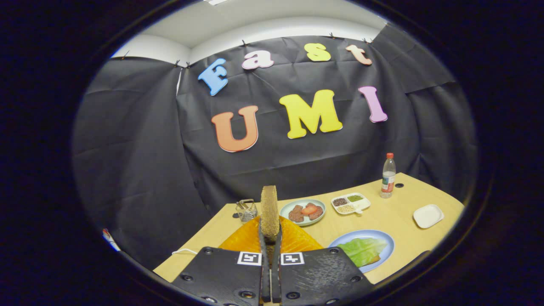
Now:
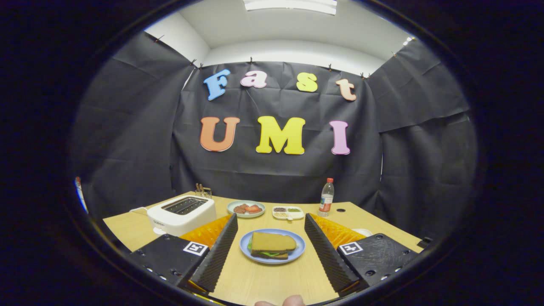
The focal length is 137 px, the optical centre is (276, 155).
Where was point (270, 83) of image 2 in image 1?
[278, 60]
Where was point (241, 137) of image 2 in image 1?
[266, 126]
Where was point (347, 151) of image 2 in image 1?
[384, 117]
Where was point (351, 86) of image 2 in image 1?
[362, 51]
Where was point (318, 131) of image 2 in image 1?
[350, 101]
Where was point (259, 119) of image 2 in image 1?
[281, 100]
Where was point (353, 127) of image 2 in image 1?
[381, 91]
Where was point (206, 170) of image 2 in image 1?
[239, 174]
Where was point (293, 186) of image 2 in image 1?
[342, 169]
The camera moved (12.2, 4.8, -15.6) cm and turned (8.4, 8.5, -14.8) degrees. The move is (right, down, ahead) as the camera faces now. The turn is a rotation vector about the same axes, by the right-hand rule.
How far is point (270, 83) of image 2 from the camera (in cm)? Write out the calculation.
In image 1: (278, 60)
Lens distortion: too large to triangulate
Depth ≈ 102.1 cm
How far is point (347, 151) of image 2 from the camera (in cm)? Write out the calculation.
In image 1: (384, 117)
Lens distortion: too large to triangulate
Depth ≈ 101.8 cm
